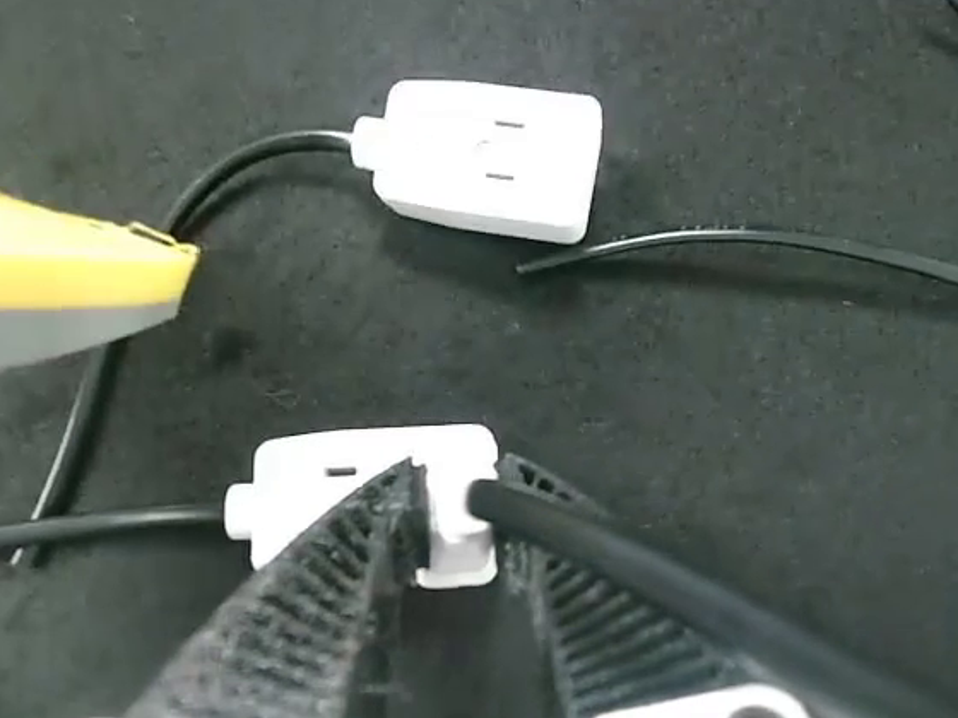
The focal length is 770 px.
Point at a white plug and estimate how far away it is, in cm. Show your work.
Location: (495, 159)
Endpoints: (353, 141), (596, 171)
Apparent size = √((596 - 353)² + (171 - 141)²) = 245 px
True size ≈ 5.6 cm
Distance = focal length × true size / apparent size = 770 × 5.6 / 245 = 17.6 cm
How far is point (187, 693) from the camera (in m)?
0.082
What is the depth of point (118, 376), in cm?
17.5
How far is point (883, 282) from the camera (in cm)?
19.0
